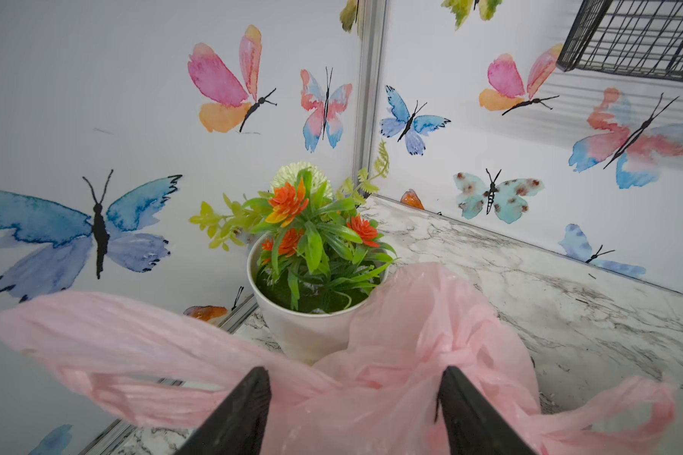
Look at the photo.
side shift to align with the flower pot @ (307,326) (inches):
1.3 to the left
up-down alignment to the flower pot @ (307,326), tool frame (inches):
2.4 down
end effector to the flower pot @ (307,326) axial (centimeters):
8.1
